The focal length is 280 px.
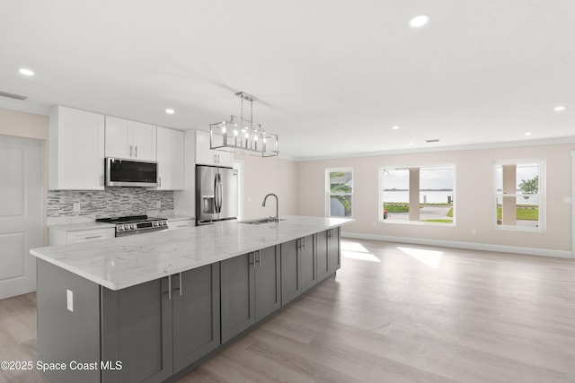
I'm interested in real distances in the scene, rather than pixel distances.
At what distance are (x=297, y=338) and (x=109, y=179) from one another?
10.7 feet

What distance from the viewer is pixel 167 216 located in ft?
16.2

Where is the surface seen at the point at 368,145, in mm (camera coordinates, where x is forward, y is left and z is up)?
(6391, -1872, 1055)

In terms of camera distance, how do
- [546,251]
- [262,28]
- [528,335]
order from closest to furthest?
[262,28]
[528,335]
[546,251]

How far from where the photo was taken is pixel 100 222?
12.6ft

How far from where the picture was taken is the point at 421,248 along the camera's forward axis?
245 inches

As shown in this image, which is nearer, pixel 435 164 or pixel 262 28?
pixel 262 28

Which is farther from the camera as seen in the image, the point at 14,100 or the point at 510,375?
the point at 14,100

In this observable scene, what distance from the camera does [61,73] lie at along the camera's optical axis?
252cm

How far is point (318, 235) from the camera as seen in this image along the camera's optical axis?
3662 mm

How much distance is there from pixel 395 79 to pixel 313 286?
2.52 metres

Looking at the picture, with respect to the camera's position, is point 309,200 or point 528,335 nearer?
point 528,335

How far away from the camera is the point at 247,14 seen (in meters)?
1.69

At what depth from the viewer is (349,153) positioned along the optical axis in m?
7.65

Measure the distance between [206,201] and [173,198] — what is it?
707 mm

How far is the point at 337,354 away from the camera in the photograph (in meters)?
2.22

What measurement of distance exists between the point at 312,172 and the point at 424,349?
6457 millimetres

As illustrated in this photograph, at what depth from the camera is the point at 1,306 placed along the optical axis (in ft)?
10.4

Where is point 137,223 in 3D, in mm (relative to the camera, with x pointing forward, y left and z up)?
(3893, 2111, -454)

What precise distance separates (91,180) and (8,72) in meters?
1.54

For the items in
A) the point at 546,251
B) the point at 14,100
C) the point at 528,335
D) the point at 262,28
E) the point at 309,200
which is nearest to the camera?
the point at 262,28

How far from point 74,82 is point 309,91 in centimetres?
234

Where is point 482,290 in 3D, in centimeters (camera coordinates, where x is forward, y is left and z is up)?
(365, -256, -130)
